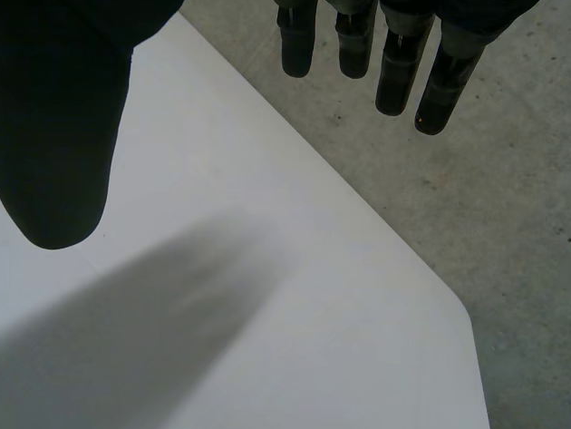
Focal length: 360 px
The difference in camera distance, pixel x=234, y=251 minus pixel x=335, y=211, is -23.4 cm.
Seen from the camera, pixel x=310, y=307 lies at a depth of 35.1 cm.
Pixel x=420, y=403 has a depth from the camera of 37.7 cm.
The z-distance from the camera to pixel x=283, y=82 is 69.9 cm.
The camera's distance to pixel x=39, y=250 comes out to 21.1 cm.
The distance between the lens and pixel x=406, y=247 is 68.9 cm.
